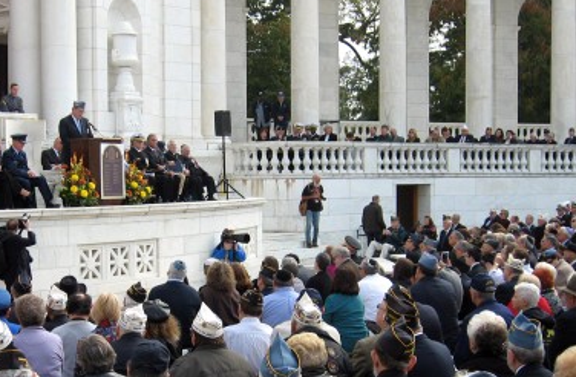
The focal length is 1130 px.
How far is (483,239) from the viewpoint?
18299mm

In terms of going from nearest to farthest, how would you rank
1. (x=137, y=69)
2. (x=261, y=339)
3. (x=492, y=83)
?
(x=261, y=339) → (x=137, y=69) → (x=492, y=83)

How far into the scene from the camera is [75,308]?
402 inches

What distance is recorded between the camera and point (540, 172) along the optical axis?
3876 cm

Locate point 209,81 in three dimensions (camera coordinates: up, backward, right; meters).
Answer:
(3.15, -33.56, -2.34)

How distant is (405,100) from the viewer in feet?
129

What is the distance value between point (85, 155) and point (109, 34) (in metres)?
7.97

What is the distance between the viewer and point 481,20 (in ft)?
134

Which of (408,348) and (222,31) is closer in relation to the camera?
(408,348)

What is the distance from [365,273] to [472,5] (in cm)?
2852

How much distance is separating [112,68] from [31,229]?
11219 millimetres

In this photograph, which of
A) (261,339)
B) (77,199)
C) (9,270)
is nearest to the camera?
(261,339)

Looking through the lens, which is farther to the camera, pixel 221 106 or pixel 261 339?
pixel 221 106

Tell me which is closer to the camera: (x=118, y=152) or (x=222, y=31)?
(x=118, y=152)

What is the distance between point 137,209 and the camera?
66.6ft

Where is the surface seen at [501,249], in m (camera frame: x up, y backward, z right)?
(-0.89, -16.78, 3.12)

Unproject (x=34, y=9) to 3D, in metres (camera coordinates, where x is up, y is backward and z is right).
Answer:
(4.34, -27.37, -6.15)

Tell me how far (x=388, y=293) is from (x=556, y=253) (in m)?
6.47

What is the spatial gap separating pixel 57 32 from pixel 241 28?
14.0m

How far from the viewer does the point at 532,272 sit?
1386 cm

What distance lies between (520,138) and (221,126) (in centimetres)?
1534

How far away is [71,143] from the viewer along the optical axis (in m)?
22.3

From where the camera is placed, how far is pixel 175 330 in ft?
31.9
